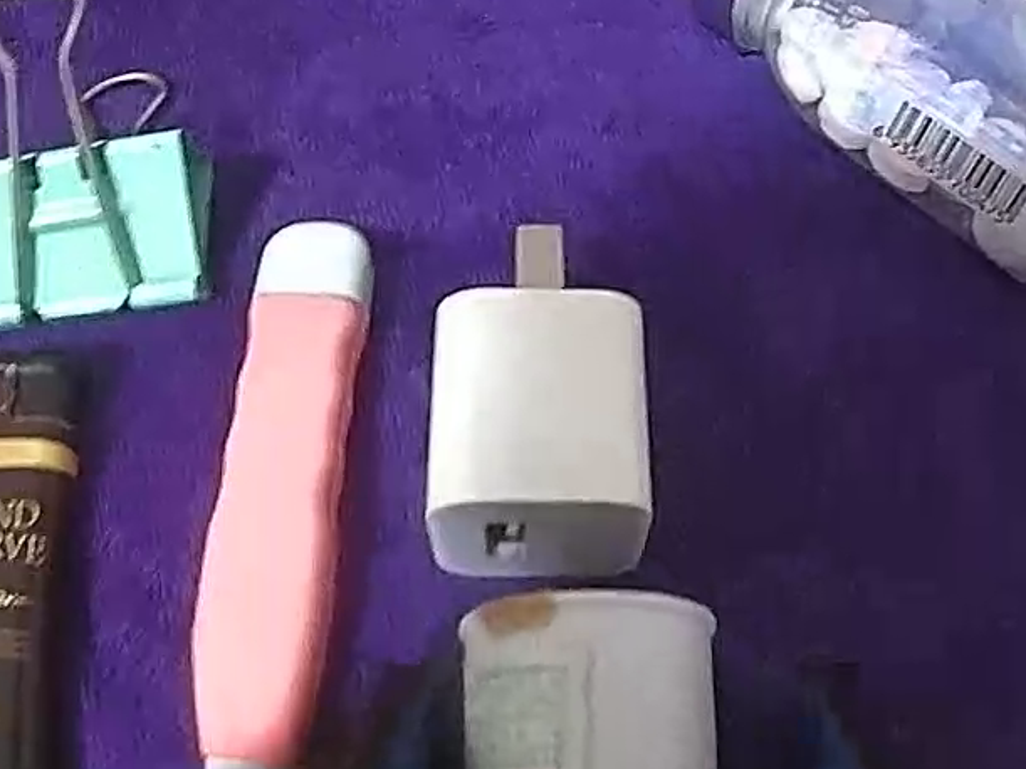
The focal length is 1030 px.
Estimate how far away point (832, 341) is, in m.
0.158
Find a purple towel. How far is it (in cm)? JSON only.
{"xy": [417, 20], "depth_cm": 18.2}
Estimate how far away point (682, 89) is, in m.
0.179
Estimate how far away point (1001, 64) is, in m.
0.147
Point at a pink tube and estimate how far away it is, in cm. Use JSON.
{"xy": [259, 633], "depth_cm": 11.9}
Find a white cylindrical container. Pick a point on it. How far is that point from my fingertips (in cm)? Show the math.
Where the fingertips would meet: pixel (617, 700), depth ≈ 13.1 cm
White cylindrical container: pixel (595, 732), depth ≈ 10.2 cm
Forward = object depth − fingertip depth = 10.2 − 13.1 = -2.9 cm
Right of the fingertips ≈ -0.2 cm
Down from the fingertips ≈ -0.4 cm
Total distance = √(forward² + right² + down²) = √((-2.9)² + (-0.2)² + (-0.4)²) = 2.9 cm
